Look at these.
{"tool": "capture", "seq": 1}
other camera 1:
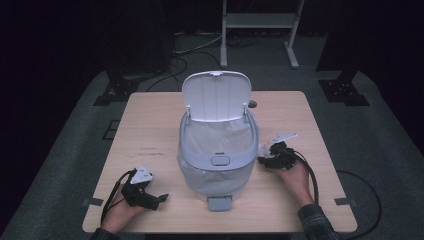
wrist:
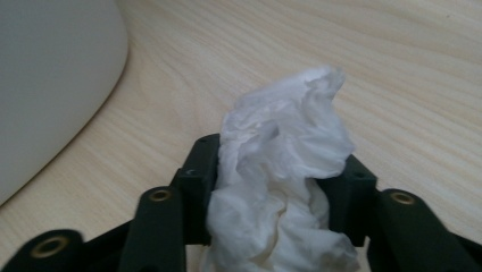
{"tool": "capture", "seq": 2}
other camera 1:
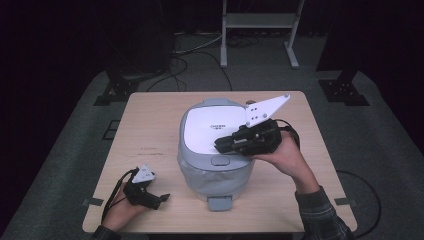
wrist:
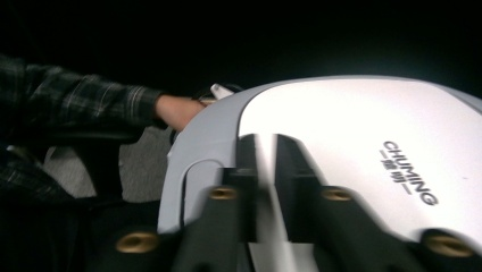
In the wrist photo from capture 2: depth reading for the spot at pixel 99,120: 43.1 centimeters
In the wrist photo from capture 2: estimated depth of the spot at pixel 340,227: 5.8 centimeters
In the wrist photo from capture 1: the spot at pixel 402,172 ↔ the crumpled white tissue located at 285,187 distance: 6.6 centimeters
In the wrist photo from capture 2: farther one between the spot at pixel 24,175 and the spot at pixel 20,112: the spot at pixel 20,112
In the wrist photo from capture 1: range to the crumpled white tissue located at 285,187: 8.1 centimeters
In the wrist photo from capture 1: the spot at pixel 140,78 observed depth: 13.7 centimeters
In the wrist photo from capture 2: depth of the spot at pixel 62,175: 121.7 centimeters
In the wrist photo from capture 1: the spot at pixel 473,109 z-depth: 12.2 centimeters
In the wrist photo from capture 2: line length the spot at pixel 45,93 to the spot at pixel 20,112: 5.0 centimeters
